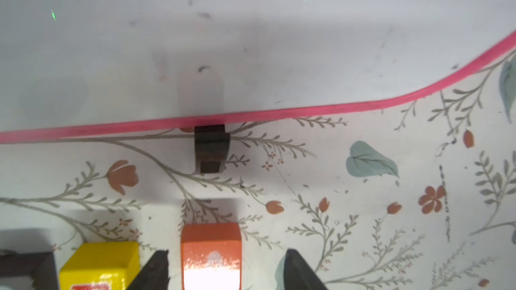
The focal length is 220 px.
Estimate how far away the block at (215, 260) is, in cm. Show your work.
Physical span ~ 2.7 cm
Edges: (181, 262), (241, 260)
Span in the image = sqrt((241 - 181)**2 + (262 - 260)**2) = 60 px
Distance from the camera = focal length * physical span / span in the image = 220 * 2.7 / 60 = 9.9 cm
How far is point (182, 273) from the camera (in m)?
0.104
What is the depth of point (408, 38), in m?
0.072
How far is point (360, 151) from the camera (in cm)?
12.1
